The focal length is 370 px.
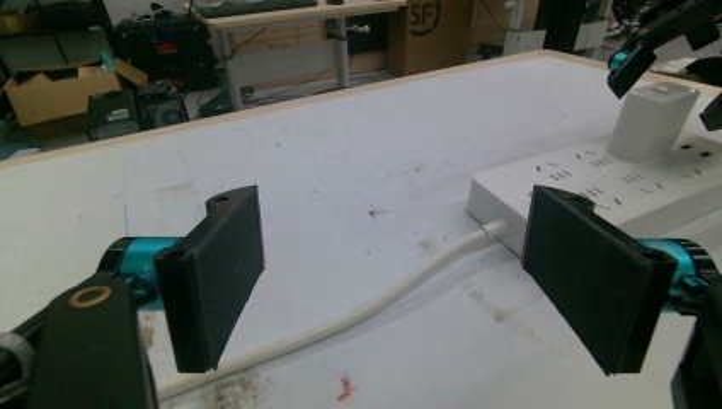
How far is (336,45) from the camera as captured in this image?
1.93m

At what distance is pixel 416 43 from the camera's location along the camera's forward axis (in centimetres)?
256.6

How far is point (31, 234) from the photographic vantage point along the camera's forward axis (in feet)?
0.91

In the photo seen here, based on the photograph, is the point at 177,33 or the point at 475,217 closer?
the point at 475,217

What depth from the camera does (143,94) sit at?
1539 mm

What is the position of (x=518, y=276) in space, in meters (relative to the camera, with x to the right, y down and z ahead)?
(0.098, 0.045, 0.229)

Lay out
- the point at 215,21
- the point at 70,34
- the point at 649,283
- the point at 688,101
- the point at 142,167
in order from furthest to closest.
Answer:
the point at 70,34 > the point at 215,21 > the point at 142,167 > the point at 688,101 > the point at 649,283

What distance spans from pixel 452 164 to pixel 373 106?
165 millimetres

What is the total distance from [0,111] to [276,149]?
2659 mm

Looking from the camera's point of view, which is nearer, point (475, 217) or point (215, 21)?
point (475, 217)

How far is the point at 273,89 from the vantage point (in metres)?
2.53

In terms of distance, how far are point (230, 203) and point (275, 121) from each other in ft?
1.20

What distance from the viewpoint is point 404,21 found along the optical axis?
2476 mm

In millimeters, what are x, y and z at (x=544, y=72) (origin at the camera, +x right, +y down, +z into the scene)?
(279, -202, 561)

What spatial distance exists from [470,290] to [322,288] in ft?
0.29

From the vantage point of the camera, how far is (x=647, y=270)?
2.58 inches

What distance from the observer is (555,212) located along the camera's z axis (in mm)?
94

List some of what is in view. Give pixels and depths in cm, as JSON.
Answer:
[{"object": "charger", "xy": [651, 120], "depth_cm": 26.3}, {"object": "power strip", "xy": [596, 183], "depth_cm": 25.7}]
